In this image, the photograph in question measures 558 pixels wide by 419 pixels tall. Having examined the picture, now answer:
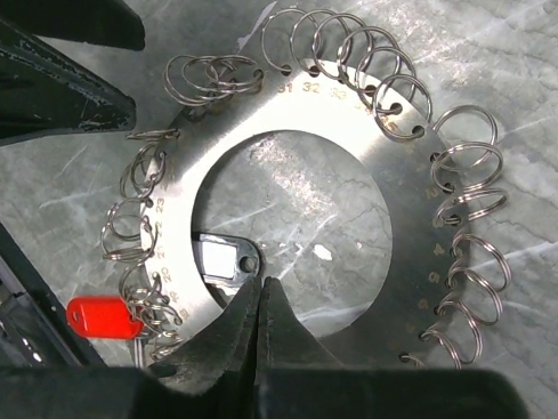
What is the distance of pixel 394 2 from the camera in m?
0.16

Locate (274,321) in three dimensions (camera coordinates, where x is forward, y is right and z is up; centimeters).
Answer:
(10.1, -0.1, -2.6)

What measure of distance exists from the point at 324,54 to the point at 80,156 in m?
0.13

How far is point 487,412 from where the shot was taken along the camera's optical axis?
0.102 ft

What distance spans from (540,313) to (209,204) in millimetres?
136

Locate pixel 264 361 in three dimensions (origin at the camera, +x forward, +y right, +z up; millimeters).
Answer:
(79, -3, -27)

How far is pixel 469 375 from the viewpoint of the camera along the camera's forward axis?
0.109ft

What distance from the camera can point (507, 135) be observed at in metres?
0.15

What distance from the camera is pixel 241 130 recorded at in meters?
0.19

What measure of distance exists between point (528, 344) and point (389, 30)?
0.12 meters

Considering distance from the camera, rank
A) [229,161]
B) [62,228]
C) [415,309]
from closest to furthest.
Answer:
[415,309], [229,161], [62,228]

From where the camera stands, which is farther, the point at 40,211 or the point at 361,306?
the point at 40,211

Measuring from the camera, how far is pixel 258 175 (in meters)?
0.19

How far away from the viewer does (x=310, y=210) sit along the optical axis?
18.2 centimetres

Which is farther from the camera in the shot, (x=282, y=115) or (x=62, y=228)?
(x=62, y=228)

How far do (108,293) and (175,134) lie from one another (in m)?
0.09

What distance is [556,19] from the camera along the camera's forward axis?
0.14m
